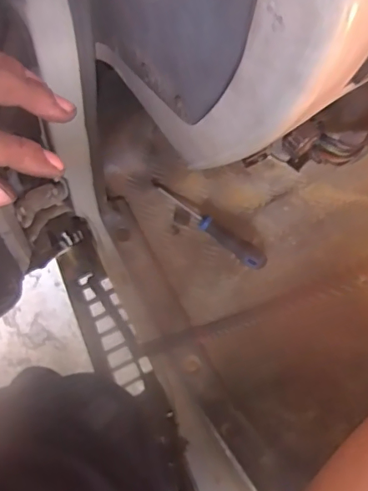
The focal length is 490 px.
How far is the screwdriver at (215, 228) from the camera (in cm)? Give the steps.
Opposite edges: (152, 183), (266, 262)
Physical span parallel to the image plane: about 21.4 cm
Span in pixels = sqrt((266 - 152)^2 + (262 - 183)^2) = 139 px
Distance = focal length * physical span / span in pixels = 490 * 21.4 / 139 = 75.4 cm
